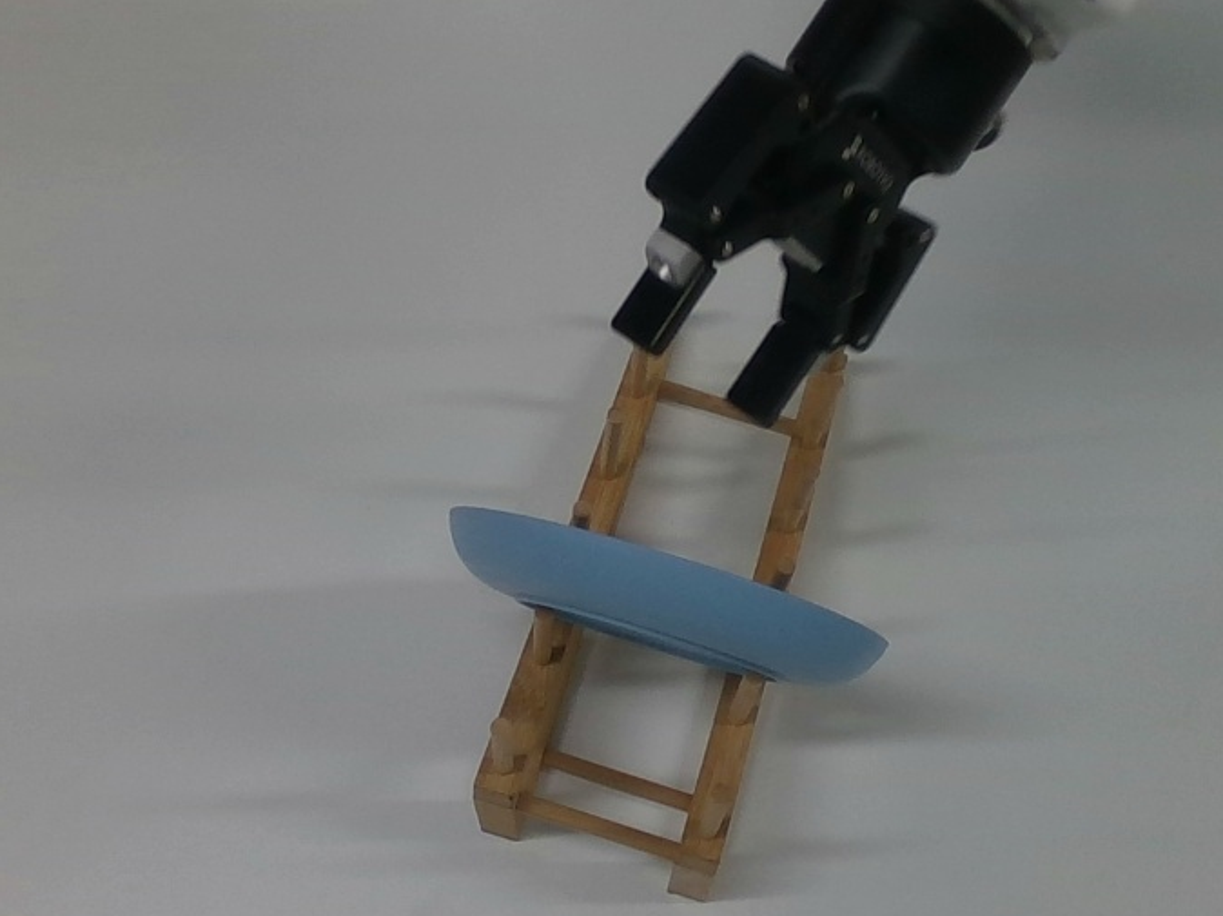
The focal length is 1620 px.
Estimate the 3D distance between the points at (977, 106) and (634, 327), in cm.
14.3
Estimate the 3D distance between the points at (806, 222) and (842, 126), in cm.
3.5
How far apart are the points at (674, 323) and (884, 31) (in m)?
0.124
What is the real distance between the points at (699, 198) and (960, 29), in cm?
11.3
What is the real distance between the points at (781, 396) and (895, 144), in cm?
10.5
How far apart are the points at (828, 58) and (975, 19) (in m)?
0.051
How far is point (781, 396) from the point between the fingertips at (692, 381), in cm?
4.7
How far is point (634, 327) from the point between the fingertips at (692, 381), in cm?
5.0
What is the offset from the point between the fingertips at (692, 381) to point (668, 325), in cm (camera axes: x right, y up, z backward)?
-1.0, 1.9, 4.6
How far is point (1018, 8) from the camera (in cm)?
56.4
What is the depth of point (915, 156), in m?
0.581
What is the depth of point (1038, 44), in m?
0.590
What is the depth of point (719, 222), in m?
0.538
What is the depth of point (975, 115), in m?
0.564
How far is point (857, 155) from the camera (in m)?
0.571
